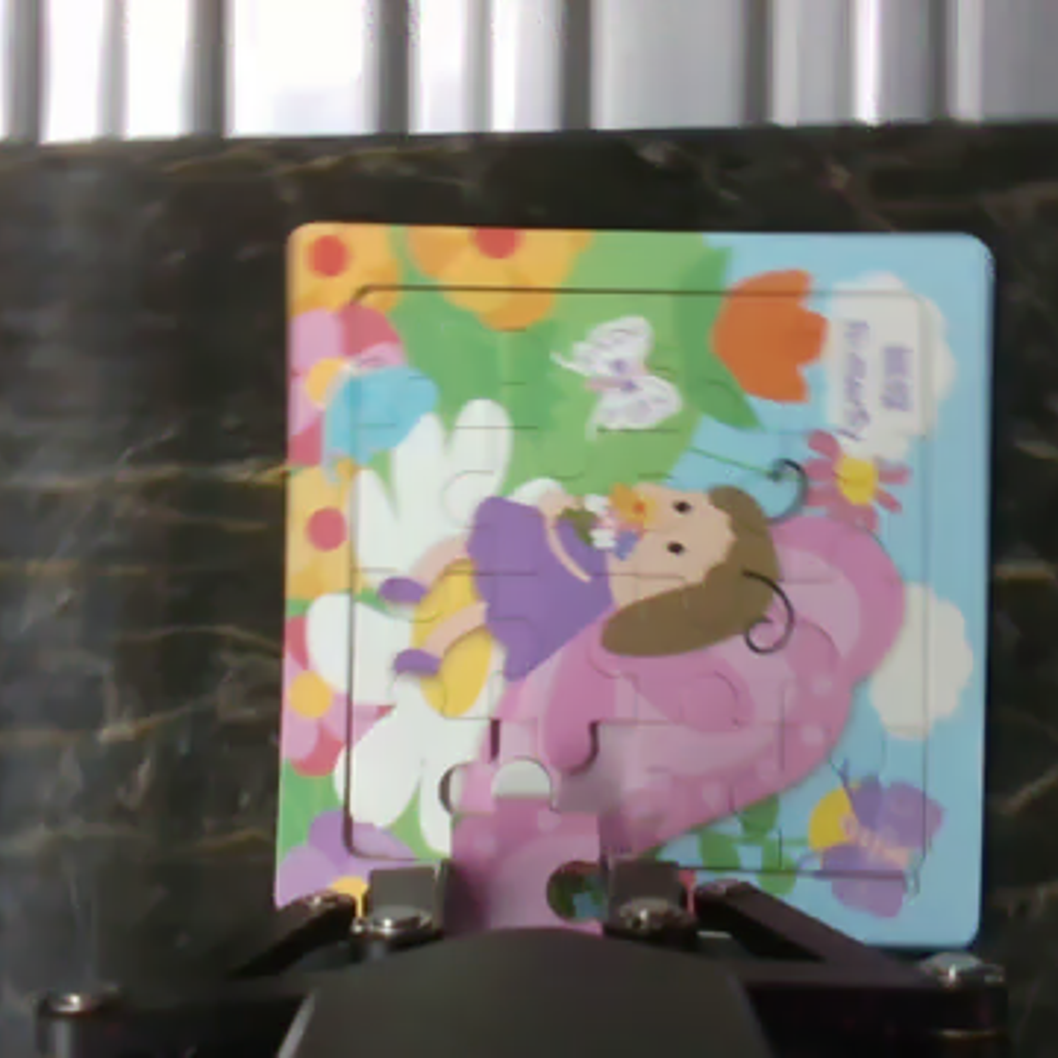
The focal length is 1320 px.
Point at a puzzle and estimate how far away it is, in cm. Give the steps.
Location: (639, 568)
Opposite edges: (286, 578), (985, 591)
Size in the image = sqrt((985 - 286)^2 + (591 - 578)^2) = 699 px
Physical size ≈ 14.9 cm
Distance = focal length * physical size / size in the image = 1320 * 14.9 / 699 = 28.1 cm
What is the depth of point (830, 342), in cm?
28.3
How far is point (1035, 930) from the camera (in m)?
0.283
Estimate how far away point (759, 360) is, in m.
0.283
